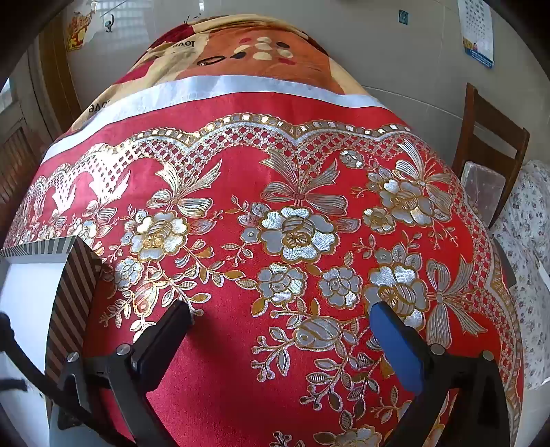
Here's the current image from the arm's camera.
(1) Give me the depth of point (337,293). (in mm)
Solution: The camera is 119 mm from point (337,293).
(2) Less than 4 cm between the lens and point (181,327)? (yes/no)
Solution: No
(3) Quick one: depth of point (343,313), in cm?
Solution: Around 11.1 cm.
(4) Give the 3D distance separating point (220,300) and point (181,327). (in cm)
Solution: Roughly 2.9 cm.
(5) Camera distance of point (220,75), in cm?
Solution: The camera is 19.8 cm from point (220,75).
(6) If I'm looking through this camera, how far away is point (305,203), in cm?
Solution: 15.8 cm or so.
